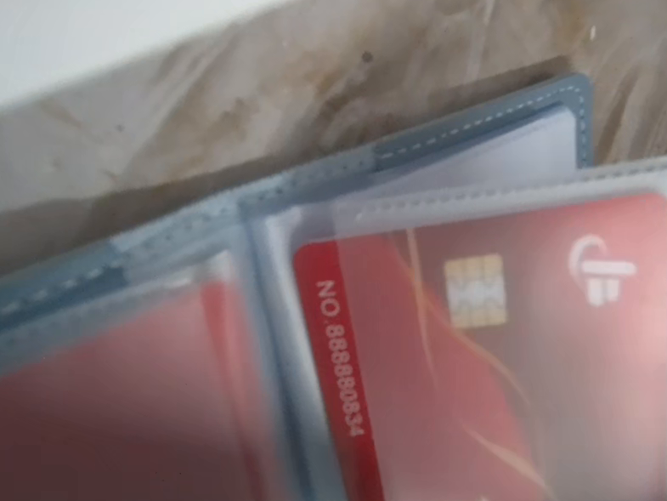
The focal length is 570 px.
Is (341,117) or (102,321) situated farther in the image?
(341,117)

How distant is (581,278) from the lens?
3.22 inches

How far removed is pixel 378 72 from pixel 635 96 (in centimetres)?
8.1

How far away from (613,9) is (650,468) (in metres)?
0.093

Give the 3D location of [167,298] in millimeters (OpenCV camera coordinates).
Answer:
(-21, 6, 76)

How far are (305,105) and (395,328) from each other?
3.5 cm

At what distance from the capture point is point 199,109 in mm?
81

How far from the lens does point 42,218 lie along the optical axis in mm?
74

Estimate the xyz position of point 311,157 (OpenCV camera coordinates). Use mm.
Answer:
(-3, -14, 92)

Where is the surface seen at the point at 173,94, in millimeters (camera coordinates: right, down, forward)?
(-21, -20, 79)

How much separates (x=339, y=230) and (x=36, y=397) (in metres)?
0.042

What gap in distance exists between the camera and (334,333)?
9.0 cm

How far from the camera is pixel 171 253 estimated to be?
77mm

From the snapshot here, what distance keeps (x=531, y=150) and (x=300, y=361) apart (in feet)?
0.187

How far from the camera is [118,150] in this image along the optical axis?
7.7 cm

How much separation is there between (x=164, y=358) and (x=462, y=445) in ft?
0.165

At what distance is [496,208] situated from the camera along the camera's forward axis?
3.20 inches

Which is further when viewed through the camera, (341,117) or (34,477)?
(341,117)

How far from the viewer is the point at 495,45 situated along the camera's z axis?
109mm

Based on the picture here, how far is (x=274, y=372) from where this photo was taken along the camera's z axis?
0.289 ft
